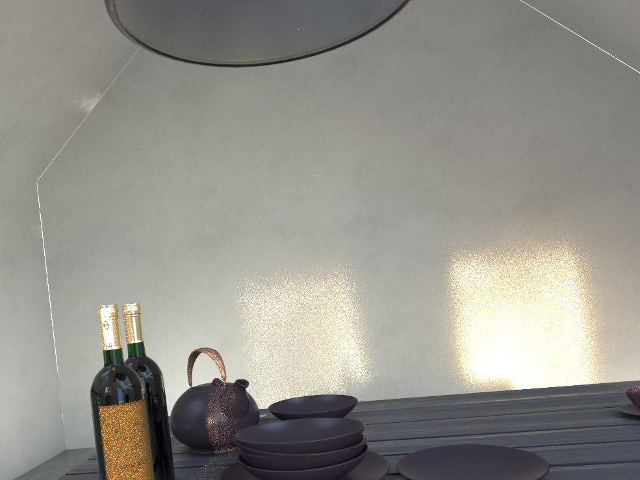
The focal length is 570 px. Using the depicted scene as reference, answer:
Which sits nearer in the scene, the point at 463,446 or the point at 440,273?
the point at 463,446

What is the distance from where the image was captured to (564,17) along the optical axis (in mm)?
4593

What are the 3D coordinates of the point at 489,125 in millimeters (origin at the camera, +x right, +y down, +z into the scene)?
(1296, -868, 4656)

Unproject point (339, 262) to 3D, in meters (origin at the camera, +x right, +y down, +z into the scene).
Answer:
(0.15, 0.18, 4.62)

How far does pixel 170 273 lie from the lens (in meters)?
4.67

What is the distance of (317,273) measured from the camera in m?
4.62

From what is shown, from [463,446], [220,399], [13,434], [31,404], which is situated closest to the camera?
[463,446]

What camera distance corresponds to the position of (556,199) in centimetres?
459

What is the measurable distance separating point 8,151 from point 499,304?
3.97m

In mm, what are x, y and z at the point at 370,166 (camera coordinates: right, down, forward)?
(400, -577, 4670)

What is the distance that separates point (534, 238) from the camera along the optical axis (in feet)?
15.0

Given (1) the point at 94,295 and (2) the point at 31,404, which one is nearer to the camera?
(2) the point at 31,404

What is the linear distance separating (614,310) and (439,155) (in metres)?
1.73

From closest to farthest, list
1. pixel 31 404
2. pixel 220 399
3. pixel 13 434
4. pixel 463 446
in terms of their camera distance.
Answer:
pixel 463 446 < pixel 220 399 < pixel 13 434 < pixel 31 404

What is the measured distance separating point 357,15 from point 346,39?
4 centimetres

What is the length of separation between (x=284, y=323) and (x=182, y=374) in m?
0.97

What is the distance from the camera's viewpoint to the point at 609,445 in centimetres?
106

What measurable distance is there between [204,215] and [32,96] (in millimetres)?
1567

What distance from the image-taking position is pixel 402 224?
462 cm

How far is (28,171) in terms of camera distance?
460cm

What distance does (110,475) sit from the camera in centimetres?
85

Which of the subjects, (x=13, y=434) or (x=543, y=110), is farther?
(x=543, y=110)

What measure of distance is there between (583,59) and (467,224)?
149 cm
